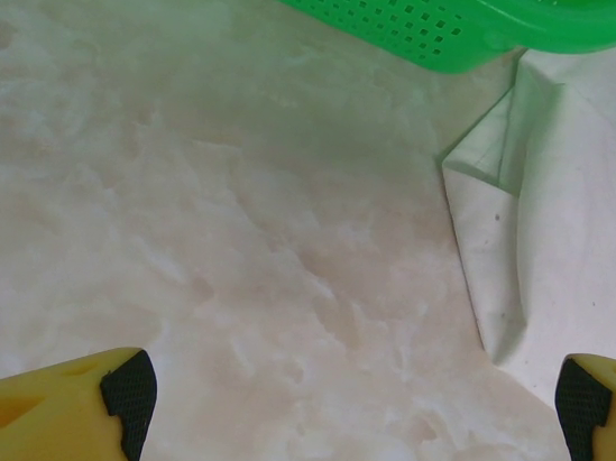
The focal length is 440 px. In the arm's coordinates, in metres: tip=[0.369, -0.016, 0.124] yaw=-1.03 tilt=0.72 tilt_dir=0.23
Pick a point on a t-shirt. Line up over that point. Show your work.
T-shirt: pixel (584, 265)
Spot straight below the gripper: (290, 341)
Error right in the image: about 0.157 m
Error up in the image: about 0.039 m
Image right, in the arm's axes = (cos(yaw), sin(yaw)) = (cos(-1.03), sin(-1.03)) = (0.515, -0.857)
Image up, in the arm's axes = (-sin(yaw), cos(yaw)) = (0.857, 0.515)
Move = error right * image right + error up * image up = 0.157 * (0.515, -0.857) + 0.039 * (0.857, 0.515) = (0.114, -0.114) m
New position = tip + move = (0.369, -0.016) + (0.114, -0.114) = (0.483, -0.130) m
Length of the move = sqrt(0.114^2 + (-0.114)^2) = 0.161 m
Lined up before the move (within 0.02 m)? 0.161 >= 0.02, so no
